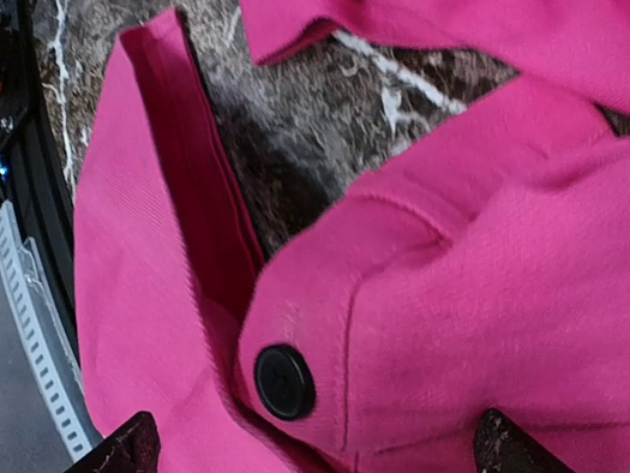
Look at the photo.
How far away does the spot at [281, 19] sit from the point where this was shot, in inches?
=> 6.7
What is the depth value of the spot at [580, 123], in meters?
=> 0.130
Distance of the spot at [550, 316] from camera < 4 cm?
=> No.
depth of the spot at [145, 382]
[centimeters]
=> 20.7
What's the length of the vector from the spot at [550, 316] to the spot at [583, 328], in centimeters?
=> 1.1
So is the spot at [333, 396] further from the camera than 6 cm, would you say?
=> Yes.
